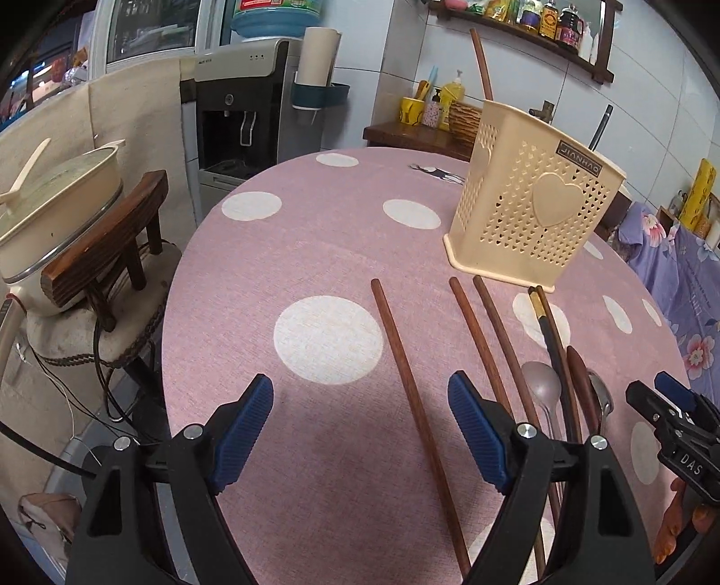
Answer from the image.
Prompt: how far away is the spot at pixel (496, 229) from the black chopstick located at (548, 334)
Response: 4.0 inches

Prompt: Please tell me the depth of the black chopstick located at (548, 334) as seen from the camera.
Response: 7.8 inches

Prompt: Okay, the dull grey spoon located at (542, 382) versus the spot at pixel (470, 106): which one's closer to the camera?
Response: The dull grey spoon located at (542, 382)

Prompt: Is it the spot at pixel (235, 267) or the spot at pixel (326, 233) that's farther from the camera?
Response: The spot at pixel (326, 233)

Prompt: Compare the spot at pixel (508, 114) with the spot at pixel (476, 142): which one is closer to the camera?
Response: The spot at pixel (508, 114)

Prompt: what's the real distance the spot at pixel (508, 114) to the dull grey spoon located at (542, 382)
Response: 7.7 inches

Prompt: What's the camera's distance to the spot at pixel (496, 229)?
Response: 8.2 inches

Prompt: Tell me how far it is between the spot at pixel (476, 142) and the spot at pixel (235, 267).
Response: 9.2 inches

